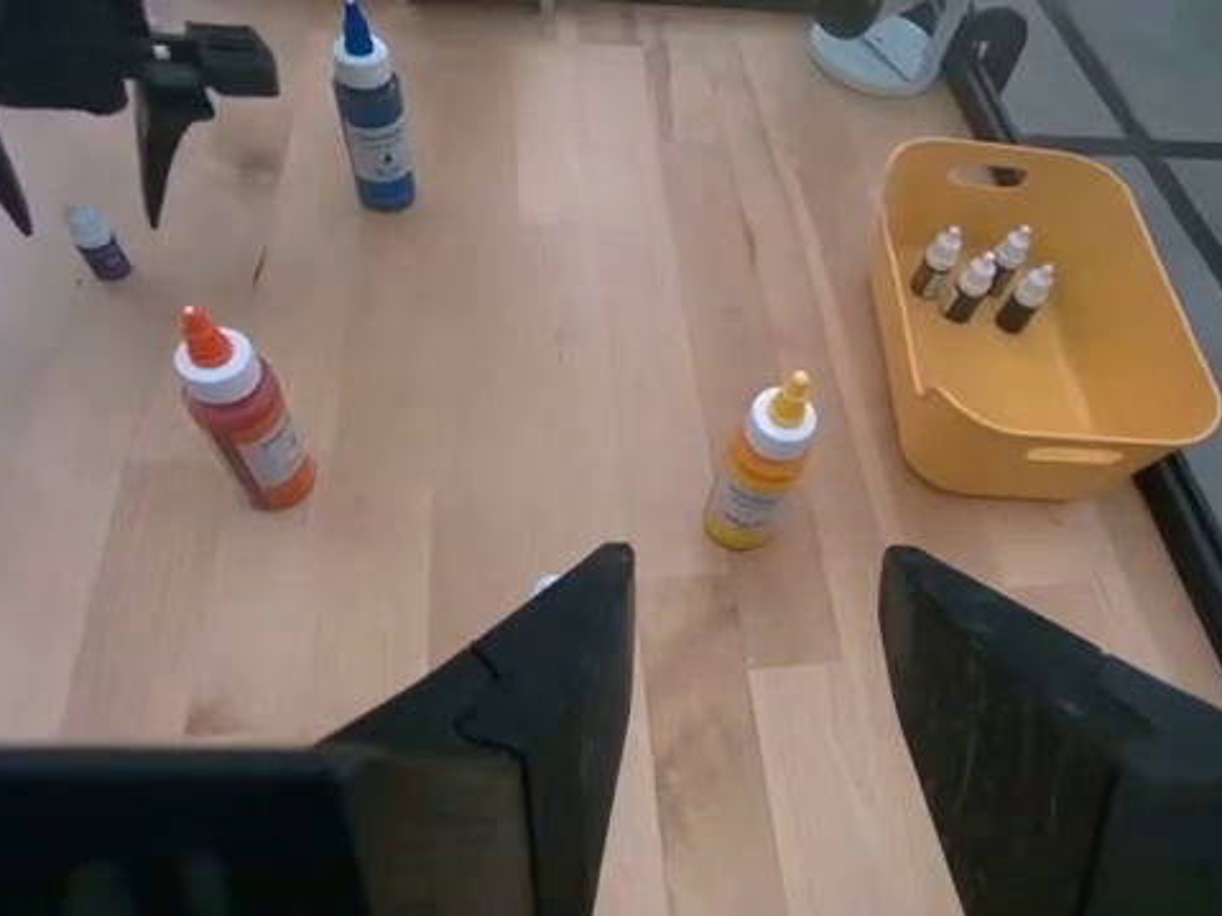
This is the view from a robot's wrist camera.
After the yellow bottle @ (764, 468) and the orange bottle @ (230, 384) trade places, the orange bottle @ (230, 384) ends up on which side of where it started in the image, left or right? Answer: right
Suppose the orange bottle @ (230, 384) stays put and the yellow bottle @ (764, 468) gets nudged toward it. Seen from the camera, does the yellow bottle @ (764, 468) slide right or left? Answer: left
